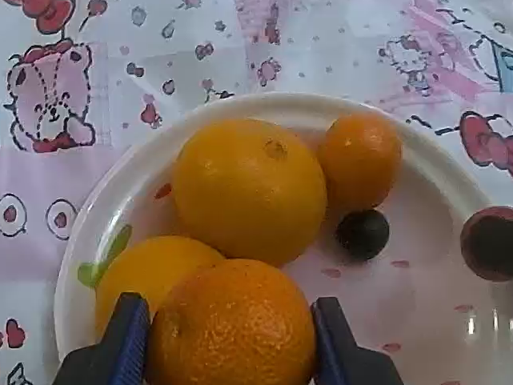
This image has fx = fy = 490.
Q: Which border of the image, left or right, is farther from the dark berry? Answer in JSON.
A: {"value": "left"}
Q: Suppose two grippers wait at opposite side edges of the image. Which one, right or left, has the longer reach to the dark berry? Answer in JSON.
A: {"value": "left"}
